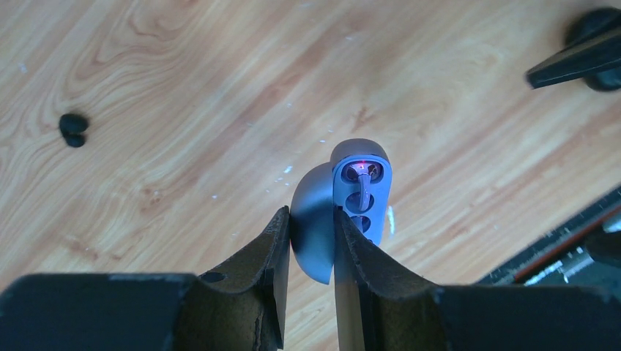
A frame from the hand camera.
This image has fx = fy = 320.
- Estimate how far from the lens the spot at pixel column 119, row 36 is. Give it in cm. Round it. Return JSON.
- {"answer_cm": 24}
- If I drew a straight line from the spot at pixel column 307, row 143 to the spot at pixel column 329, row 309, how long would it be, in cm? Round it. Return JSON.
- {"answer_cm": 17}
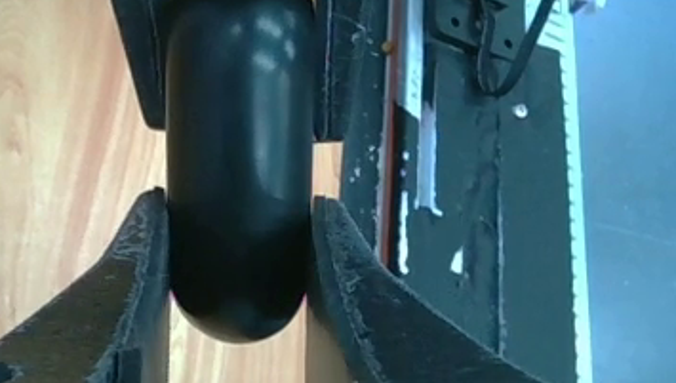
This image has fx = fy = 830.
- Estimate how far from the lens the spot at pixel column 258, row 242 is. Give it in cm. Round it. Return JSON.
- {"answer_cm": 13}
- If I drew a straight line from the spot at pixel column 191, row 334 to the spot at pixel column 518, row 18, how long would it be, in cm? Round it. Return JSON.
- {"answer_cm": 29}
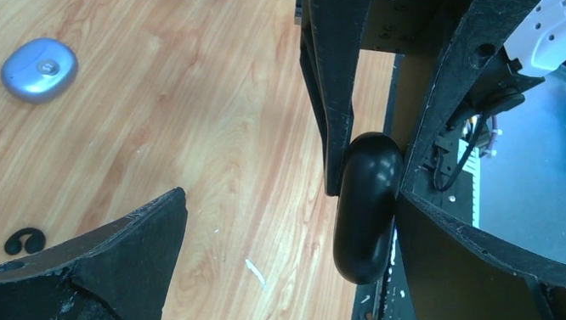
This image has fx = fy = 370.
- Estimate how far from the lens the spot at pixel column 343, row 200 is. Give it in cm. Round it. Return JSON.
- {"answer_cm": 16}
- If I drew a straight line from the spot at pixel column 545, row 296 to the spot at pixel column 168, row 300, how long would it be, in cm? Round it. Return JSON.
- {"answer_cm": 31}
